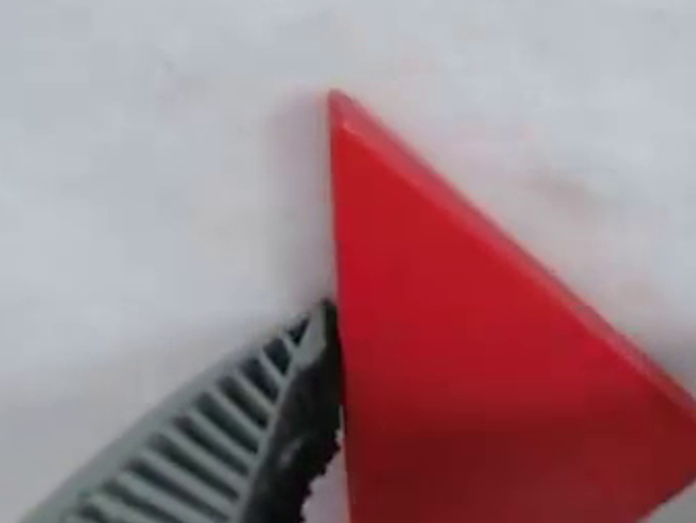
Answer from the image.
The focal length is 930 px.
- Please report the distance between the lens and the spot at pixel (376, 203). I need it in m.
- About 0.109 meters from the camera.
- Depth estimate for the spot at pixel (191, 220), please. I need it in m.
- Maybe 0.113 meters.
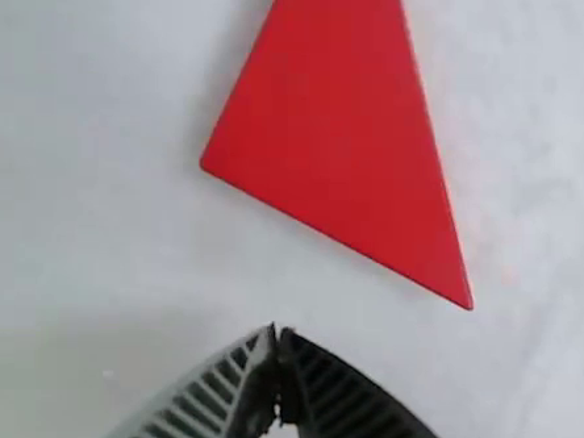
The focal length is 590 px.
- Please report the distance between the lens and the spot at pixel (176, 230). I need it in m.
- About 0.141 meters from the camera.
- Depth estimate for the spot at pixel (62, 171), please. I need it in m.
- Maybe 0.136 meters.
